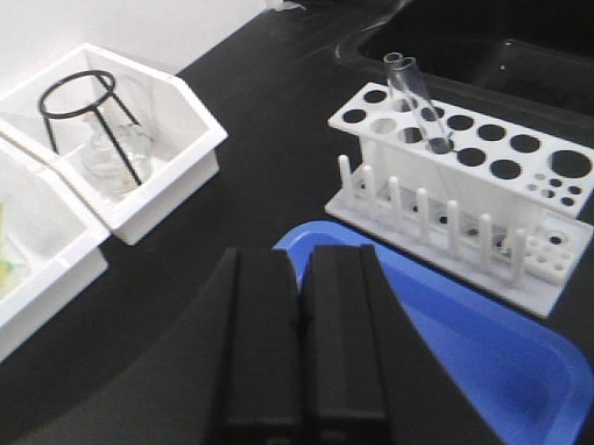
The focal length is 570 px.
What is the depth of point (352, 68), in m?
0.765
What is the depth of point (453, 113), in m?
0.504
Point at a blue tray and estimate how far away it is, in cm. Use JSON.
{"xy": [528, 381], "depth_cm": 41.3}
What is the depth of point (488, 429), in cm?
7.6
